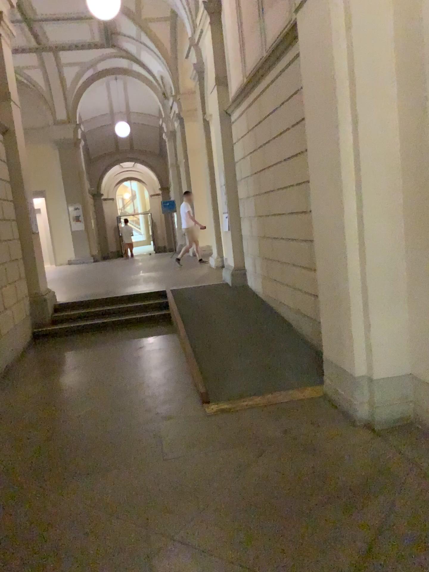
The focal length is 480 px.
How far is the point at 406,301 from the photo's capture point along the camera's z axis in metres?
3.06

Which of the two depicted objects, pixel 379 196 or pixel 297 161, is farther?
pixel 297 161

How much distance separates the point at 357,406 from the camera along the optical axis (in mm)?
3230

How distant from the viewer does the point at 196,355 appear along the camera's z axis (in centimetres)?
474

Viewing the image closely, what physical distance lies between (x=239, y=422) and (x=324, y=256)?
1.36 metres

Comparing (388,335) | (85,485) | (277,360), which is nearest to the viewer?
(85,485)

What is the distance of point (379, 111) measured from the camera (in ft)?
9.51

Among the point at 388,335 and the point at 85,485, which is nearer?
the point at 85,485

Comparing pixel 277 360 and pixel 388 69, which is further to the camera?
pixel 277 360

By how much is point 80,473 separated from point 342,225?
2.29m

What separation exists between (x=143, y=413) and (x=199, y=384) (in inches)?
23.7

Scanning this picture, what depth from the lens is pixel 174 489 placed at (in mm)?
2670

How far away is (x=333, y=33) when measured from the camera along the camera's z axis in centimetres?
293

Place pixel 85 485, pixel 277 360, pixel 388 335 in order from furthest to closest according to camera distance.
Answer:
pixel 277 360 > pixel 388 335 > pixel 85 485

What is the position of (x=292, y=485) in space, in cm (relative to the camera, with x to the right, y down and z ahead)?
(42, 109, 259)

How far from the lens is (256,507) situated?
2.43m

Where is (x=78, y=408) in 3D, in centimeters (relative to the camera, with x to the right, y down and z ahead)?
(-116, 106, 403)

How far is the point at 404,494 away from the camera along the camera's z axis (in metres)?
2.41

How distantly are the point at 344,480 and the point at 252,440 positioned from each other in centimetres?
74

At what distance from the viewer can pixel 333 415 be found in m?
3.40

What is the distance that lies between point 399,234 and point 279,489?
1706 mm

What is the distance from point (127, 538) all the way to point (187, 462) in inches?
28.2

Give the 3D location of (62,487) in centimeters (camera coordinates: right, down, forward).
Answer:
(-90, 120, 281)
